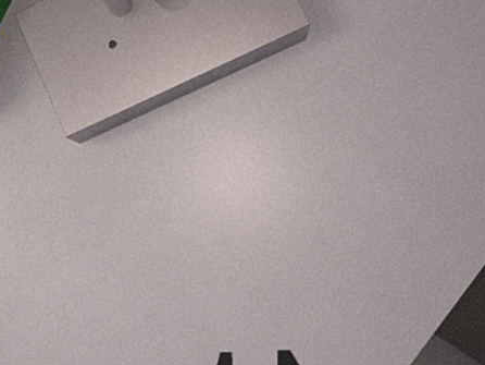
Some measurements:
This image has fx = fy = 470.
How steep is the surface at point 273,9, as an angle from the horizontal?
0°

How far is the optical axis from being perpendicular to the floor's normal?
85°

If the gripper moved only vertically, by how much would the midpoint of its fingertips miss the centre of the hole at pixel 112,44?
15.3 cm

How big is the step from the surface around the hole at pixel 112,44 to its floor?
0.8 cm

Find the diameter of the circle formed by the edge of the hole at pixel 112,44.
0.5 cm

